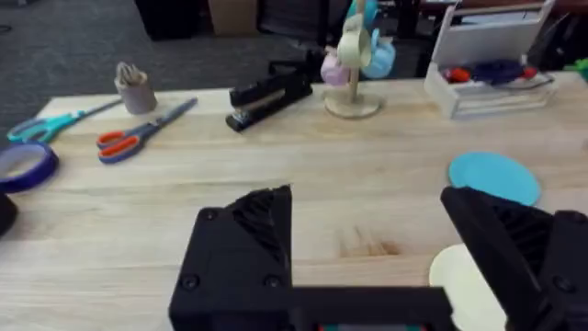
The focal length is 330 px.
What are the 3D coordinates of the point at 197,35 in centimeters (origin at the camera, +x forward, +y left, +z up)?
(313.7, 87.5, 125.0)

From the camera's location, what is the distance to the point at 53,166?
0.54m

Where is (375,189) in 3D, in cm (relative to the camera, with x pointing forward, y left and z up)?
(48.0, -12.0, -3.0)

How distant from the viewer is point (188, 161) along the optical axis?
21.37 inches

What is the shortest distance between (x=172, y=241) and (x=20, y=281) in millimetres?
179

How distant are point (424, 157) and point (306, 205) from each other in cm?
20.7

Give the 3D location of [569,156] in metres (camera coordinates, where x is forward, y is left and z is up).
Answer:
(0.509, -0.423, 0.018)

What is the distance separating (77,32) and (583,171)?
4033mm

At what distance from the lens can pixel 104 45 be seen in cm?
306.5

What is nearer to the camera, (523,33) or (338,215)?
(338,215)

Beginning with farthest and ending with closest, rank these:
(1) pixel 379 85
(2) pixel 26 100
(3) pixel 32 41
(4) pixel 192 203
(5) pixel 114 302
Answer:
(3) pixel 32 41
(2) pixel 26 100
(1) pixel 379 85
(4) pixel 192 203
(5) pixel 114 302

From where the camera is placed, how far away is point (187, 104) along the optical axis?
650 millimetres

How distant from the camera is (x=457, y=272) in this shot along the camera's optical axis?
38.3 cm

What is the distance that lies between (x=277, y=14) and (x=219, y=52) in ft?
3.48

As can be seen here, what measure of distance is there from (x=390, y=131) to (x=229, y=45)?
8.830 ft

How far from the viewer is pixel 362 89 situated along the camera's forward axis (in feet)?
2.15

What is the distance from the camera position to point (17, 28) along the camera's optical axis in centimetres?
345.9

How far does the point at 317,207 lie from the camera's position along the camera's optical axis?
46.2cm

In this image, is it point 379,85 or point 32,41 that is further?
point 32,41

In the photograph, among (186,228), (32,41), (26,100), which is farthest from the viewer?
(32,41)

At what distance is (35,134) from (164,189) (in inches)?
11.76

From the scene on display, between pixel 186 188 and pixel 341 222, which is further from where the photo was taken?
pixel 186 188

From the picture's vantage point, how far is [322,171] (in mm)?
511
